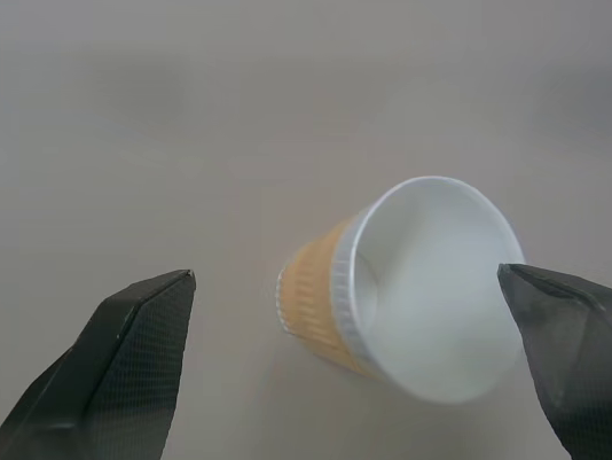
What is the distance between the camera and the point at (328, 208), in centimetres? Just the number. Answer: 24.2
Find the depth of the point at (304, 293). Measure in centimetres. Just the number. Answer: 17.5
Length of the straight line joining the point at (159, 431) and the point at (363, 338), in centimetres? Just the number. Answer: 6.5
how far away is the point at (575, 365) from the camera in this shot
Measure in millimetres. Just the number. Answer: 75
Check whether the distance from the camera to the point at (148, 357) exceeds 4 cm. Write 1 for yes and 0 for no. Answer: 1
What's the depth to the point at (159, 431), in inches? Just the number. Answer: 3.1
